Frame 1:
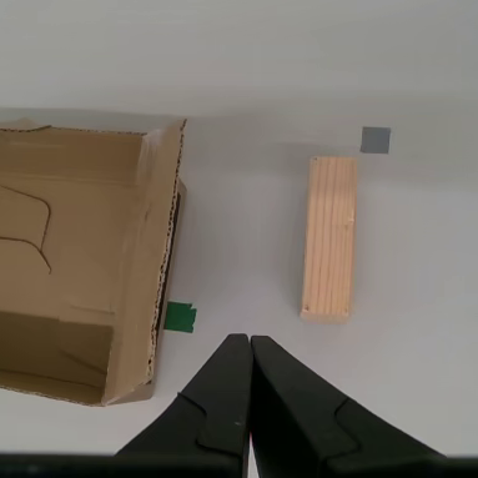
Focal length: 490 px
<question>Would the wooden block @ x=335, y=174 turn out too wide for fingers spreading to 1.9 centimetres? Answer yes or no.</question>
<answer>Yes.</answer>
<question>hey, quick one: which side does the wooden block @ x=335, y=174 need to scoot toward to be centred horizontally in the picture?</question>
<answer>left</answer>
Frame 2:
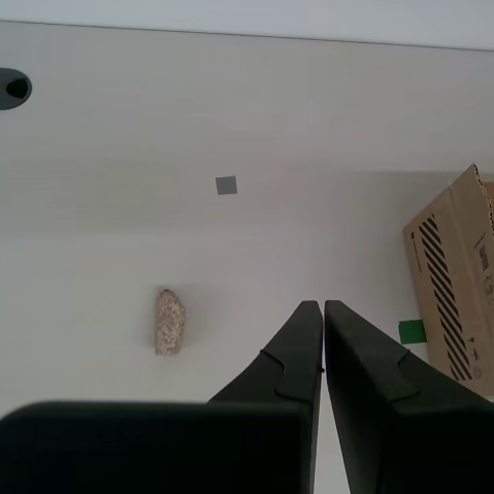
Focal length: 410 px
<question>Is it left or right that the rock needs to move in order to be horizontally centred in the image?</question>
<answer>right</answer>
